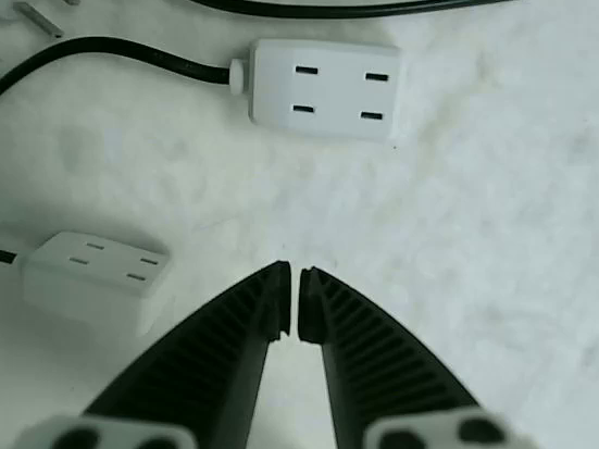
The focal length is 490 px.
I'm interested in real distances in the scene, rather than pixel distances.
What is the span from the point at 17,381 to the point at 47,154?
0.374 ft

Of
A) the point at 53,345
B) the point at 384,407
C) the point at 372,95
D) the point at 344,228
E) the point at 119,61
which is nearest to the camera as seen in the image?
the point at 384,407

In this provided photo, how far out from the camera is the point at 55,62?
0.575ft

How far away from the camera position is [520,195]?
184 millimetres

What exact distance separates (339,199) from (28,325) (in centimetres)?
14.7

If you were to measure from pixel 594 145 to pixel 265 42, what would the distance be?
12.3cm

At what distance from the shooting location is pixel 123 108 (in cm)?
18.0

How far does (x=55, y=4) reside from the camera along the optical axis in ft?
0.547

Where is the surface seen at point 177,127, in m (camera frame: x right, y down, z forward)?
(-0.045, -0.035, 0.182)

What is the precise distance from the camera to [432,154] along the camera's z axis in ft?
0.590

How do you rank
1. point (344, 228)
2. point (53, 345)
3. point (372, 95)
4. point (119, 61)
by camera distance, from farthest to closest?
point (53, 345)
point (344, 228)
point (119, 61)
point (372, 95)

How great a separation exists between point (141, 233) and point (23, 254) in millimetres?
51

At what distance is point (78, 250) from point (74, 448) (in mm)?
130

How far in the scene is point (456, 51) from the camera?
16.4 centimetres

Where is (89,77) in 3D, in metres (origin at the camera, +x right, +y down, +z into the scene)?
(-0.074, -0.052, 0.176)

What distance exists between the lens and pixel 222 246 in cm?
20.1

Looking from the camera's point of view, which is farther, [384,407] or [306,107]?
[306,107]

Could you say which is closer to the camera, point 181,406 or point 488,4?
point 181,406

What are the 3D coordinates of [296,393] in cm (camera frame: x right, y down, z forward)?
(-0.1, 7.8, 23.0)

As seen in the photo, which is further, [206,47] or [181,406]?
[206,47]

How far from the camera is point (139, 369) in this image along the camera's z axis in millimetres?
95

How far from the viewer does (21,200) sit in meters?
0.198

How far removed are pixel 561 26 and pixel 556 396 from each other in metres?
0.162
